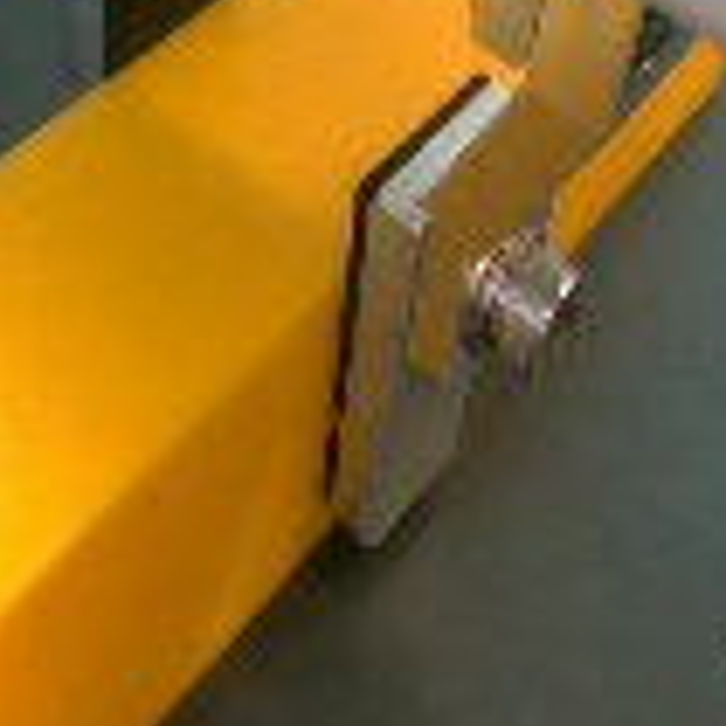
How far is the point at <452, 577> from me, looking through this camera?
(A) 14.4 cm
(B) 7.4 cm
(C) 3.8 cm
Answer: (A)
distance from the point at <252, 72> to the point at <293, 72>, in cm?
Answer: 0.5 cm
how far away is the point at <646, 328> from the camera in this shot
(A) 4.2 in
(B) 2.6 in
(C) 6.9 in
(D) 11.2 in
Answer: (C)
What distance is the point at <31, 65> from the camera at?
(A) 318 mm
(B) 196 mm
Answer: (B)
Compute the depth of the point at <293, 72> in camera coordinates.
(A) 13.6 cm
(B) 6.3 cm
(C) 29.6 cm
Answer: (A)
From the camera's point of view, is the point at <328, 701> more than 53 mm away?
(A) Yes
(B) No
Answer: (A)
